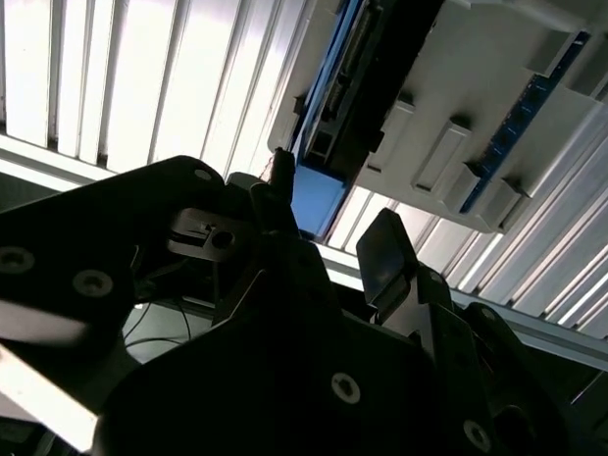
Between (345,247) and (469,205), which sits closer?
(469,205)

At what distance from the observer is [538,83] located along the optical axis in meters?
0.25

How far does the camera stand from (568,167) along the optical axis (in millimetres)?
302

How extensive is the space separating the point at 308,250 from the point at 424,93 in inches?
8.40

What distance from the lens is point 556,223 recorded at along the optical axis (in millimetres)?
329

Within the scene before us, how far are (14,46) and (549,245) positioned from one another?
450 millimetres

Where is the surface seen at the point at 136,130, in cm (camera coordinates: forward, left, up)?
(29.9, 12.9, 7.5)

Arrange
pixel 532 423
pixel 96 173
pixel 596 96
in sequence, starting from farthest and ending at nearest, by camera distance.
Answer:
pixel 96 173
pixel 596 96
pixel 532 423

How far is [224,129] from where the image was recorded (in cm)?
29.7

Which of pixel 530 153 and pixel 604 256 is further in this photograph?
pixel 604 256

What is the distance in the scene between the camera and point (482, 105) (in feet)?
0.88

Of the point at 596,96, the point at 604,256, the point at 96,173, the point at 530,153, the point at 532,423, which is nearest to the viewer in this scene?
the point at 532,423

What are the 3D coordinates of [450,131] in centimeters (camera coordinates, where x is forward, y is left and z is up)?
(27.2, -10.3, 6.8)

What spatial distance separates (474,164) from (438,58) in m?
0.08

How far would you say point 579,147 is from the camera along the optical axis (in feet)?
0.96

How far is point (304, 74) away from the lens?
26.6 cm

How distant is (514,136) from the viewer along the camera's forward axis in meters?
0.26

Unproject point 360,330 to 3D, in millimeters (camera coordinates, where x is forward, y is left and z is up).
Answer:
(84, -12, -22)

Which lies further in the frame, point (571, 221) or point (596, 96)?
point (571, 221)

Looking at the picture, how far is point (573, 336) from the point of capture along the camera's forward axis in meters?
0.40

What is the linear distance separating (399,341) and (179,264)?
5.8 cm

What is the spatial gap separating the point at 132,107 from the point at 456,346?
0.28 meters

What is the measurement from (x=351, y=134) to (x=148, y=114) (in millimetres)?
210
